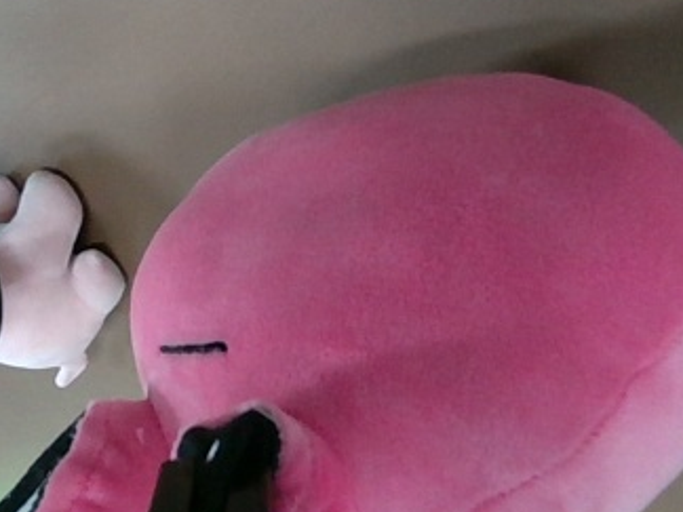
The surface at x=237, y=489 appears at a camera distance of 14.7 cm.
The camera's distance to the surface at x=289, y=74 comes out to 36.5 cm.
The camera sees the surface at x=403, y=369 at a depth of 19.5 cm.
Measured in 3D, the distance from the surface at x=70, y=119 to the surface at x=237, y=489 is 35.4 cm.
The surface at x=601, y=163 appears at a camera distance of 23.0 cm.
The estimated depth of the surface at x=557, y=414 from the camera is 19.1 cm.
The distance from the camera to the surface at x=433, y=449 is 18.5 cm.
